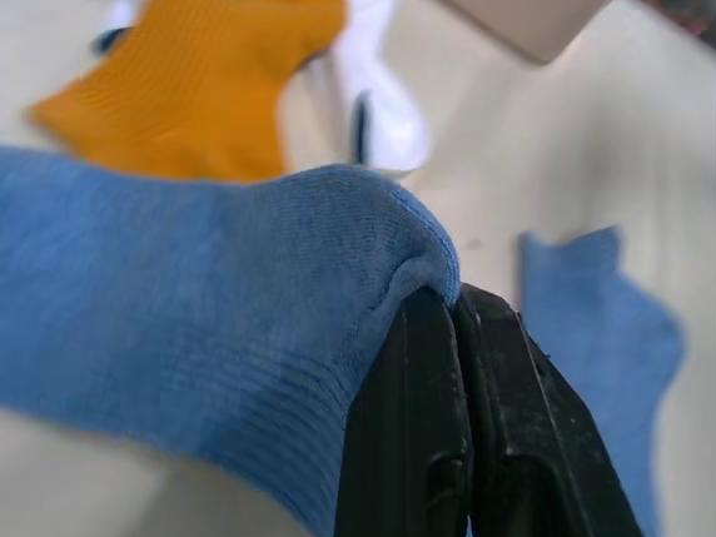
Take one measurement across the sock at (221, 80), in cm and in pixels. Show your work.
Physical size ≈ 7.4 cm
Opposite edges: (145, 7), (279, 136)
Size in pixels = √((279 - 145)² + (136 - 7)²) = 186 px
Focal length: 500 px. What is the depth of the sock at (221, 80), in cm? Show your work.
Depth = focal length × physical size / size in pixels = 500 × 7.4 / 186 = 19.9 cm
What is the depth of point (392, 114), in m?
0.250
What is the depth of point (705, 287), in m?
0.321
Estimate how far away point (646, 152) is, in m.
0.398
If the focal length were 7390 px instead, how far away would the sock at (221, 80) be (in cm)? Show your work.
Depth = focal length × physical size / size in pixels = 7390 × 7.4 / 186 = 294.0 cm
